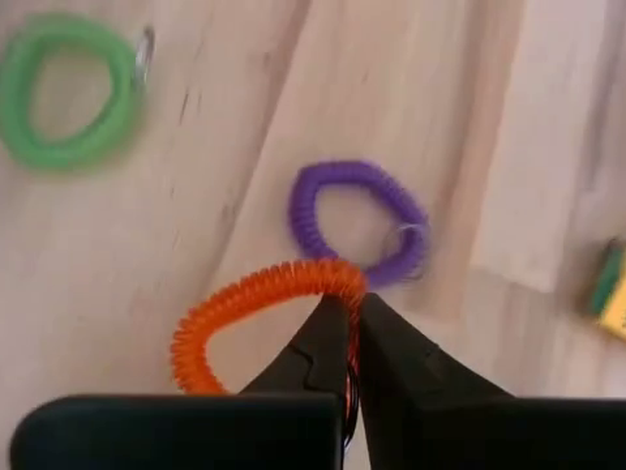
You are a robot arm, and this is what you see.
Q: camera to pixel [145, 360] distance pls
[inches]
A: Approximately 5.4 in
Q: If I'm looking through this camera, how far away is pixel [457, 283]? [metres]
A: Approximately 0.167 m
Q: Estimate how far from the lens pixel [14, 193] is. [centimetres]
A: Approximately 13.5 cm
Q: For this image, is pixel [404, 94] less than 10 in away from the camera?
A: Yes
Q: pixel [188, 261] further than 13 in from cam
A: No
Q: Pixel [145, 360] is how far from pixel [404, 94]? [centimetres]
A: Approximately 14.0 cm
